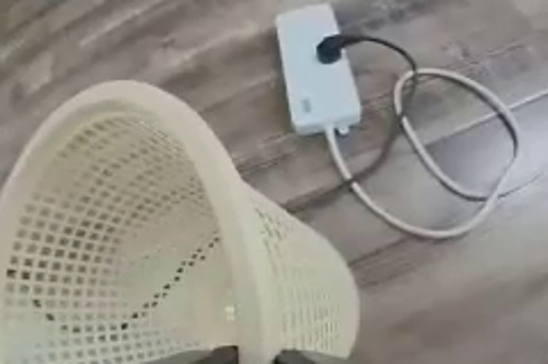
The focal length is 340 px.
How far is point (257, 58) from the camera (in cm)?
54.2
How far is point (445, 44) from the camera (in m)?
0.450
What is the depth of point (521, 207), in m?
0.341
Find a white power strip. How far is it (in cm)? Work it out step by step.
Location: (324, 97)
Edge pixels: (285, 77), (348, 64)
Apparent span = sqrt((348 - 285)^2 + (77 - 64)^2) = 64 px
True span: about 8.9 cm
Distance = focal length * true span / apparent span = 340 * 8.9 / 64 = 47.3 cm
